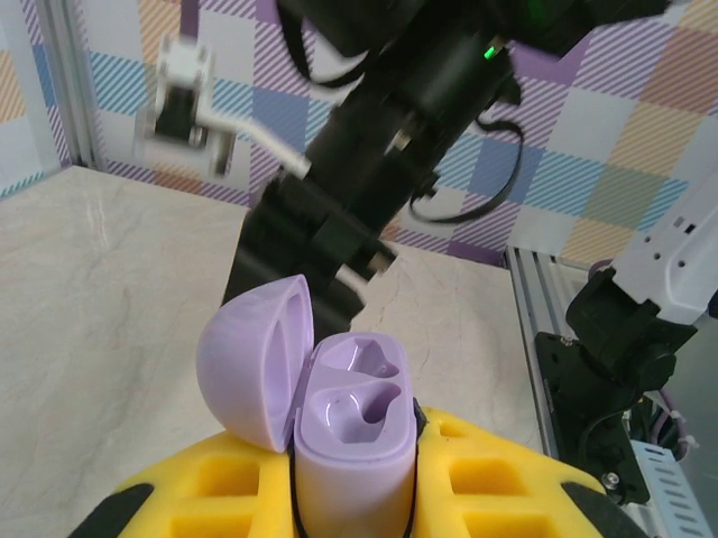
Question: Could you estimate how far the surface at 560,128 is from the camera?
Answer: Looks like 24.1 in.

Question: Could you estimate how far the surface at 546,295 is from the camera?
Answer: Looks like 24.4 in.

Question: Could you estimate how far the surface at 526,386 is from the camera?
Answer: Looks like 18.4 in.

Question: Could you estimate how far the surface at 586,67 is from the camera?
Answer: Looks like 22.3 in.

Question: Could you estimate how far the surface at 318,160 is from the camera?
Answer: Looks like 7.9 in.

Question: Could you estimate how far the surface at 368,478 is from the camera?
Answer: Looks like 2.5 in.

